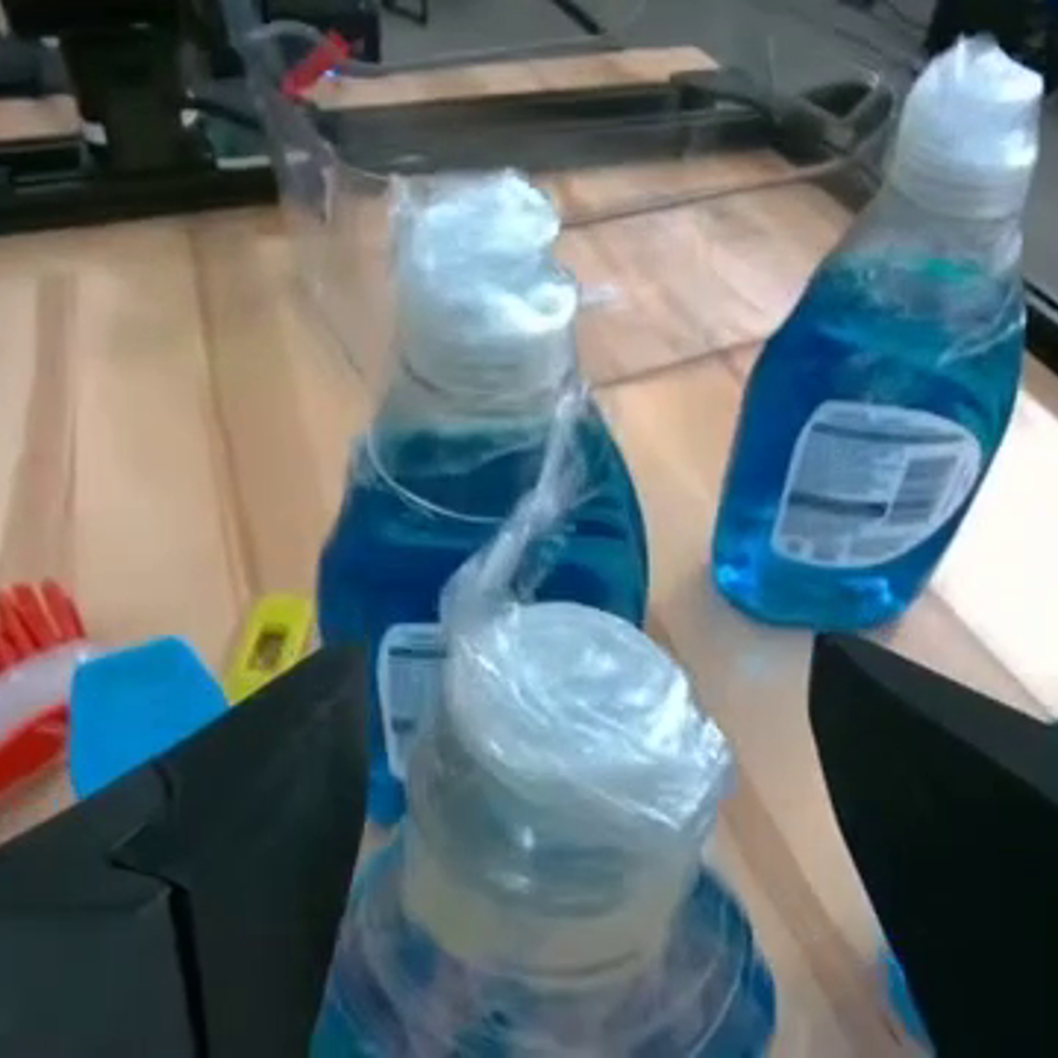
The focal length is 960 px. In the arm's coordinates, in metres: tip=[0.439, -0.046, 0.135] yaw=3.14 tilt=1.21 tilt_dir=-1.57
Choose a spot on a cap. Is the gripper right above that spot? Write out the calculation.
Cap: pixel (962, 160)
Spot straight below the gripper: (615, 683)
Offset right in the picture ≈ 0.087 m
Offset up in the picture ≈ 0.140 m
Picture right, in the arm's axes = (cos(yaw), sin(yaw)) = (cos(3.14), sin(3.14)) = (-1.000, 0.002)
Picture up, in the arm's axes = (-sin(yaw), cos(yaw)) = (-0.002, -1.000)
Move = offset right × picture right + offset up × picture up = 0.087 × (-1.000, 0.002) + 0.140 × (-0.002, -1.000) = (-0.087, -0.140) m
New position = tip + move = (0.439, -0.046) + (-0.087, -0.140) = (0.352, -0.186) m
Distance to move = √((-0.087)² + (-0.140)²) = 0.165 m
Lined up (within 0.02 m)? 0.165 ≥ 0.02, so no
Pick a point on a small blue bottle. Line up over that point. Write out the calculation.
Small blue bottle: pixel (891, 365)
Spot straight below the gripper: (615, 683)
Offset right in the picture ≈ 0.081 m
Offset up in the picture ≈ 0.136 m
Picture right, in the arm's axes = (cos(yaw), sin(yaw)) = (cos(3.14), sin(3.14)) = (-1.000, 0.002)
Picture up, in the arm's axes = (-sin(yaw), cos(yaw)) = (-0.002, -1.000)
Move = offset right × picture right + offset up × picture up = 0.081 × (-1.000, 0.002) + 0.136 × (-0.002, -1.000) = (-0.081, -0.136) m
New position = tip + move = (0.439, -0.046) + (-0.081, -0.136) = (0.358, -0.182) m
Distance to move = √((-0.081)² + (-0.136)²) = 0.158 m
Lined up already (within 0.02 m)? 0.158 ≥ 0.02, so no
